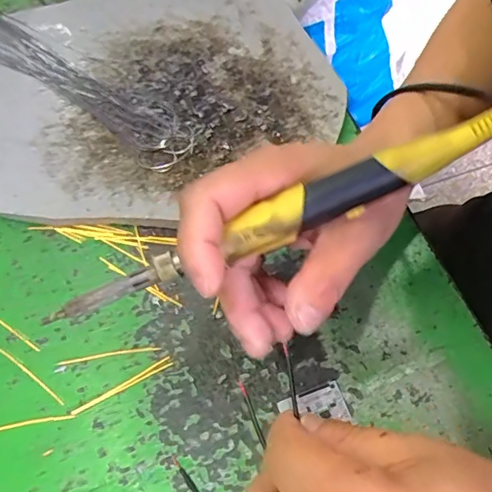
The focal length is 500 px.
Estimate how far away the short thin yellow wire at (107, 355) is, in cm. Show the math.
Edge pixels: (56, 364), (160, 347)
Physical span ≈ 5.6 cm
Apparent span = √((160 - 56)² + (364 - 347)²) = 105 px
Depth = focal length × physical span / apparent span = 500 × 5.6 / 105 = 26.7 cm
